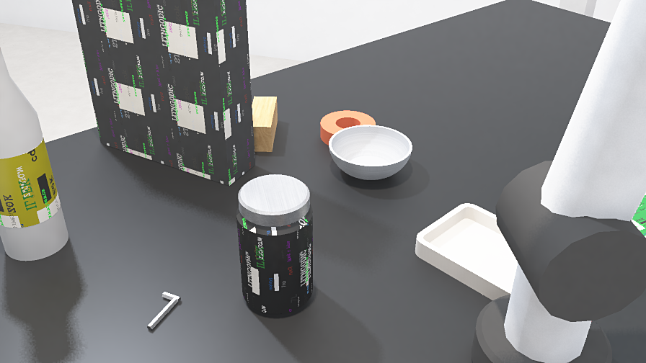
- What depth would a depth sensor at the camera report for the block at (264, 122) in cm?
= 80.0
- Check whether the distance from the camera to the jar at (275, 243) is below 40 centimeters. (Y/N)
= N
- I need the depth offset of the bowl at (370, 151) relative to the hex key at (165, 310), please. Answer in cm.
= 23.0
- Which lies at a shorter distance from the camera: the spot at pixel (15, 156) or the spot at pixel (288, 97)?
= spot at pixel (15, 156)
